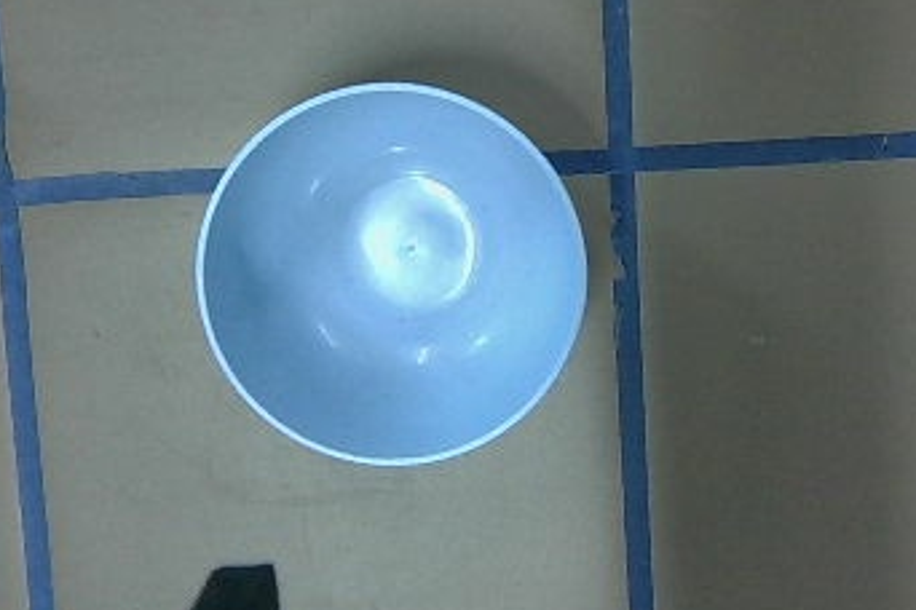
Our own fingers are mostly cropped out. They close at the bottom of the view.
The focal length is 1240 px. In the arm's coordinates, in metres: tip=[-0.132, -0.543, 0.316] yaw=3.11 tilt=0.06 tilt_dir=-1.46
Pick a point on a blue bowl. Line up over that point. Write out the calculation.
Blue bowl: pixel (389, 258)
Going straight down, the gripper lands at: (600, 245)
Offset right in the image: about -0.082 m
Offset up in the image: about -0.003 m
Image right, in the arm's axes = (cos(yaw), sin(yaw)) = (cos(3.11), sin(3.11)) = (-1.000, 0.032)
Image up, in the arm's axes = (-sin(yaw), cos(yaw)) = (-0.032, -1.000)
Move = offset right * image right + offset up * image up = -0.082 * (-1.000, 0.032) + (-0.003) * (-0.032, -1.000) = (0.082, 0.000) m
Target = tip + move = (-0.132, -0.543) + (0.082, 0.000) = (-0.050, -0.543) m
Length of the move = sqrt(0.082^2 + 0.000^2) = 0.082 m
Lined up before the move (within 0.02 m)? 0.082 >= 0.02, so no
